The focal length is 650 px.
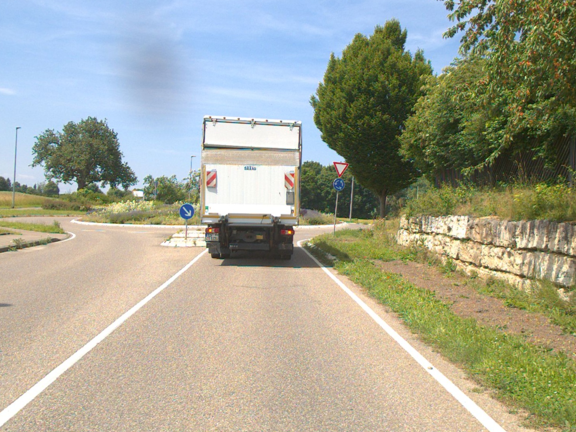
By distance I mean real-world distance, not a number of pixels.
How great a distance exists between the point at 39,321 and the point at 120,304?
66.1 inches

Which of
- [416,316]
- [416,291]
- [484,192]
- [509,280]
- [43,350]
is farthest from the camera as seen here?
[484,192]

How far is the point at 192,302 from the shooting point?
1016 cm

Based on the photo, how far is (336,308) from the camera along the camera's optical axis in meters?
9.98

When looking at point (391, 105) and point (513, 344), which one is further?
point (391, 105)

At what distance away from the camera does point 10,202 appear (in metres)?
70.9

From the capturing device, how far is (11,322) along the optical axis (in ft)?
26.0

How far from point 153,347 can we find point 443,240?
12.2 meters

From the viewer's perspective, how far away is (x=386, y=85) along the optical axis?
104 feet

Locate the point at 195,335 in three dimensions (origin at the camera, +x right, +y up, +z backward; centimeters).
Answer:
(-108, -132, -761)

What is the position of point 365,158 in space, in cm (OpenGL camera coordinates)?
(393, 277, -3325)

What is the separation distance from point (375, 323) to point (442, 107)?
39.1ft

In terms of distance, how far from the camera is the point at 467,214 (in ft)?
53.5

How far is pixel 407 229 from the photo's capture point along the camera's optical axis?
2182 centimetres

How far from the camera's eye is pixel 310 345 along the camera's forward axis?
7220mm

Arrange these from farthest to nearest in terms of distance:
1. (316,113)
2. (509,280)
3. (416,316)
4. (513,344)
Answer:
(316,113), (509,280), (416,316), (513,344)

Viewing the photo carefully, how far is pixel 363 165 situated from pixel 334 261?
620 inches

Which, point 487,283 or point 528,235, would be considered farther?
point 487,283

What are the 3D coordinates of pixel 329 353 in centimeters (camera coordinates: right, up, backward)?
(44, -137, -686)

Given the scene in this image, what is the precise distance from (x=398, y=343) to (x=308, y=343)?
1.03m

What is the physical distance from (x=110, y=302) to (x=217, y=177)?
22.5 ft

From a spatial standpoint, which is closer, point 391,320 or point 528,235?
point 391,320

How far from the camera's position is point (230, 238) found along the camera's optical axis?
55.4 feet
